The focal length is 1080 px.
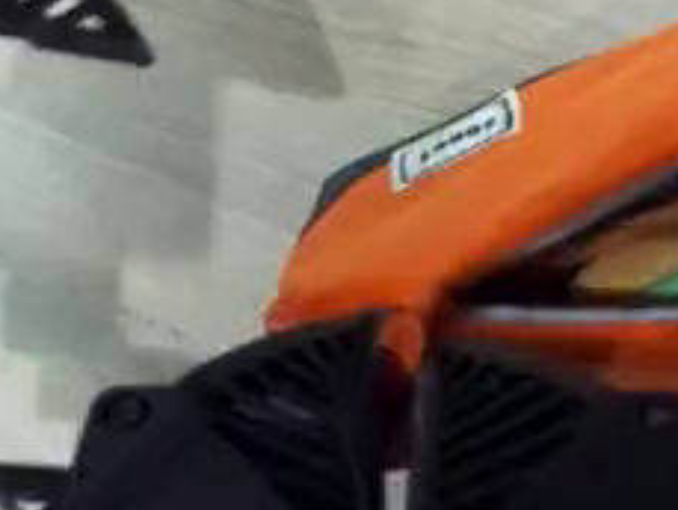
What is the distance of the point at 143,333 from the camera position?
368 millimetres

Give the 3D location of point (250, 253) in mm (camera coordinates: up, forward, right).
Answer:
(1, 354, -29)

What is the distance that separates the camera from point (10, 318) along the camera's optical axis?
0.386 metres

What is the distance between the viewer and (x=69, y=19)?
237 mm

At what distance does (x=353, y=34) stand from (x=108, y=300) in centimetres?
12.3

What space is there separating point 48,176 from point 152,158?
0.134 ft

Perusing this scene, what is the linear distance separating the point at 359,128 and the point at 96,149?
95mm

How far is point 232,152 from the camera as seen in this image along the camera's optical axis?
0.355 m

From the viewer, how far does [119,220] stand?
0.370 meters

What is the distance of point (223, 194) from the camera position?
35.6cm

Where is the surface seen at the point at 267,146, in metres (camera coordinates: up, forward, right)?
(0.035, 0.350, -0.023)

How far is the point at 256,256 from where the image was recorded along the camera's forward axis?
0.353 metres

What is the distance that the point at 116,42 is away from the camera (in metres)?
0.241

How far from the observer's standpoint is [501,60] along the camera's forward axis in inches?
12.73

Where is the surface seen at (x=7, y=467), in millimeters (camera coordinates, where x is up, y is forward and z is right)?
(-45, 234, -70)
